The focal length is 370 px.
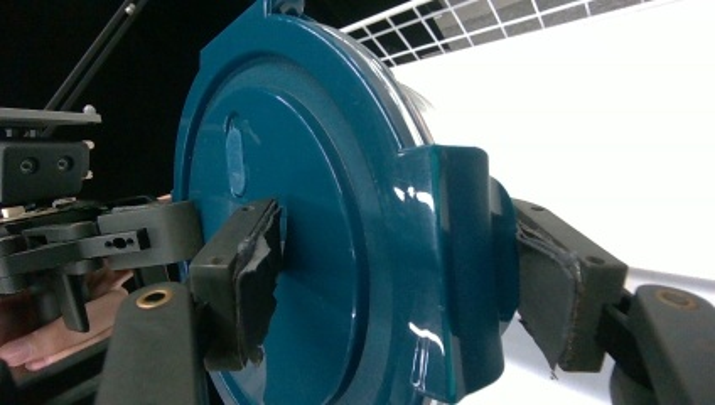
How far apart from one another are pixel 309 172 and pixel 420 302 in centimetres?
4.4

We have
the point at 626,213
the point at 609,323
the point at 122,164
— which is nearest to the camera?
the point at 609,323

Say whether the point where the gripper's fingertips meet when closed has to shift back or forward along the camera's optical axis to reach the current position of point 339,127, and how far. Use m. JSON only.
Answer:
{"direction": "back", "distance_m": 0.025}

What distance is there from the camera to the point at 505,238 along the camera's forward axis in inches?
3.33

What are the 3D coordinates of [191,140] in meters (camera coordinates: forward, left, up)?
(0.187, 0.084, 0.032)

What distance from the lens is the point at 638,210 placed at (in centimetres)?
31.9

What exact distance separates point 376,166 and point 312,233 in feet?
0.095

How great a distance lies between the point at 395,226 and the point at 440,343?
2.4 cm

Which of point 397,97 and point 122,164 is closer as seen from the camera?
point 397,97

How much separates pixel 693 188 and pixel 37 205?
458 mm

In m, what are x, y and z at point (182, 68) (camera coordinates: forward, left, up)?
(1.046, 0.497, 0.388)

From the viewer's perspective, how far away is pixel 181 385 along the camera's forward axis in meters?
0.050

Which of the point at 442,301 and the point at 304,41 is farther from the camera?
the point at 304,41

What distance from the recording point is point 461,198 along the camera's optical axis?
70mm

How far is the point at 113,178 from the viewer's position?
0.957 meters

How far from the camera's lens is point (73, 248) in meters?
0.142

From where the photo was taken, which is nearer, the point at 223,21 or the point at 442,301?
the point at 442,301

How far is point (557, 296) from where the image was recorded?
74 millimetres

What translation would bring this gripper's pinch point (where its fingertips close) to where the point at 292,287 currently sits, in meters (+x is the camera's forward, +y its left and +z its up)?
(0.000, 0.028, -0.018)

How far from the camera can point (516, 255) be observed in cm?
8.6

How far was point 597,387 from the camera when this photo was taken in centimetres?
29.5

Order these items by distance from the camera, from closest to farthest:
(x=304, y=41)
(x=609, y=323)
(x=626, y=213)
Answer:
(x=609, y=323) < (x=304, y=41) < (x=626, y=213)

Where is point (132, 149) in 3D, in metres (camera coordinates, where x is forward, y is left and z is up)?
(0.977, 0.601, 0.145)

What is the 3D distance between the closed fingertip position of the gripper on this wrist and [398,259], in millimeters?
37

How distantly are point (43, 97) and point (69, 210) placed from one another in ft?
2.928

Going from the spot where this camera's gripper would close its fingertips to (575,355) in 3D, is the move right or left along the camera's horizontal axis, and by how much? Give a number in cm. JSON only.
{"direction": "right", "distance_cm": 3.4}
